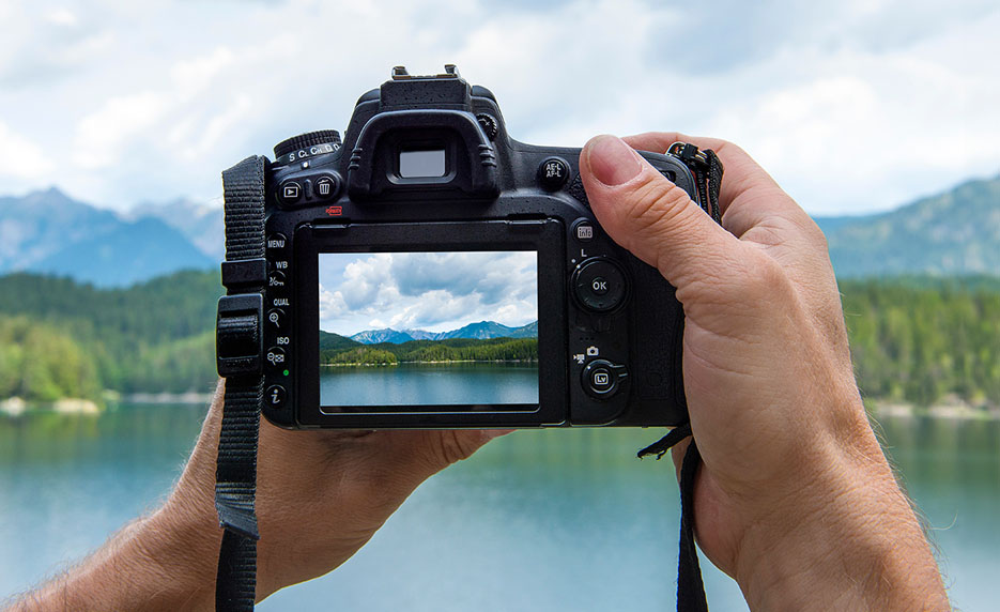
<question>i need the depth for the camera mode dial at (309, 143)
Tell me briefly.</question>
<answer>Depth: 37.5 cm.</answer>
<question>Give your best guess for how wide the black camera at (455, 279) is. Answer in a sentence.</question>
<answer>That'd be about 14.0 cm.</answer>
